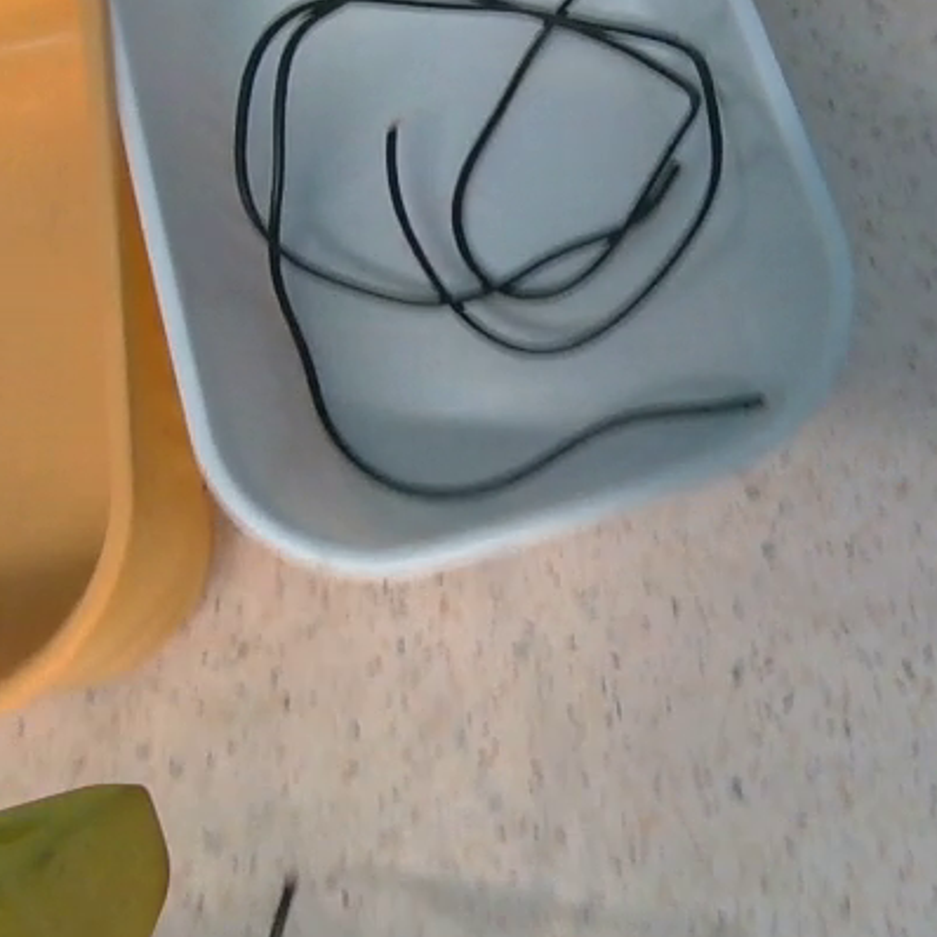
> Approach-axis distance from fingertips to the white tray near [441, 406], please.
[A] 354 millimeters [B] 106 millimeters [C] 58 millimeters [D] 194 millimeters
[D] 194 millimeters
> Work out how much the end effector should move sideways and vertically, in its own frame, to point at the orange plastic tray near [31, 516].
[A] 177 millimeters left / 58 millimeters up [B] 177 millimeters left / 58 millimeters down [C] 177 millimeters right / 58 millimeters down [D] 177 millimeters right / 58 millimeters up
[B] 177 millimeters left / 58 millimeters down
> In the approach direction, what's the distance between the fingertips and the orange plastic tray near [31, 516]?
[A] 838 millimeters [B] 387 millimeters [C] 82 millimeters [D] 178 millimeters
[D] 178 millimeters
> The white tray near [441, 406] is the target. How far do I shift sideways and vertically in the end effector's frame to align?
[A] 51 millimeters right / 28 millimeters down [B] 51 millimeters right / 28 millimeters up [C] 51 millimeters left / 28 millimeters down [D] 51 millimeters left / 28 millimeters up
[C] 51 millimeters left / 28 millimeters down
